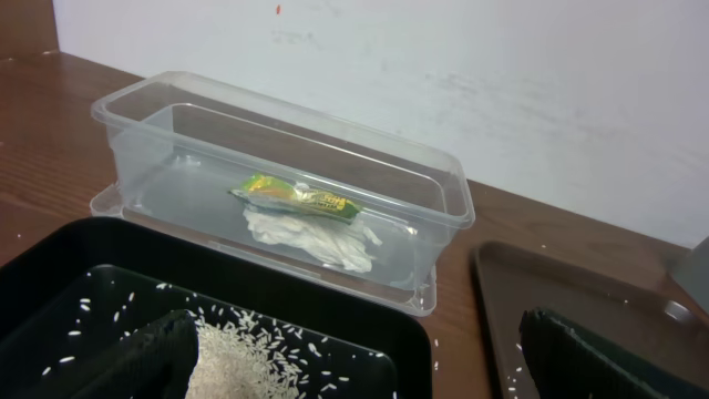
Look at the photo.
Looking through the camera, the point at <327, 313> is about 27.7 centimetres away.
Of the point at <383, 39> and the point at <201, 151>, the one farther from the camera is the point at <383, 39>.
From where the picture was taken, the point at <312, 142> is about 39.4 centimetres away.
